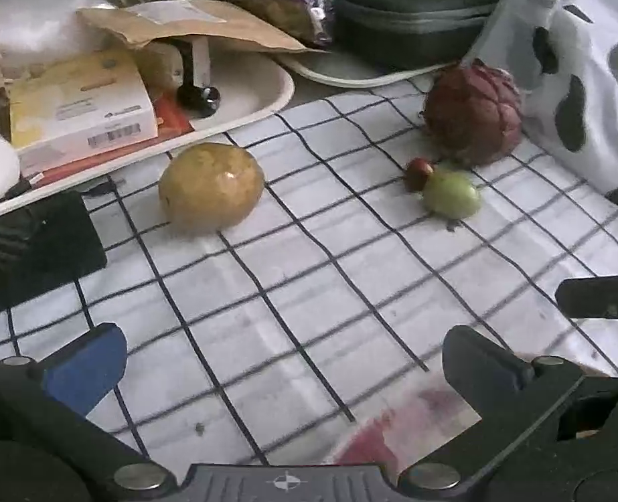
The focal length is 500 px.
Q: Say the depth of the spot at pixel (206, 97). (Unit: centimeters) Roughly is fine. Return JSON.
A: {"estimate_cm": 38}
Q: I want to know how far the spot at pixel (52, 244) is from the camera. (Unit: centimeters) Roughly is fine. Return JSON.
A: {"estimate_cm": 28}
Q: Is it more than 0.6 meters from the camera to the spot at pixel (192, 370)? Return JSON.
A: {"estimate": false}
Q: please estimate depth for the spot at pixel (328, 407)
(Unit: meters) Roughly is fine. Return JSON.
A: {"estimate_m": 0.23}
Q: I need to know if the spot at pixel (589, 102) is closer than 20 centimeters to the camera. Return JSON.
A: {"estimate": false}
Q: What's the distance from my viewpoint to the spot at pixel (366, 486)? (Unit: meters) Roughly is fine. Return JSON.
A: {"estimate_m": 0.06}
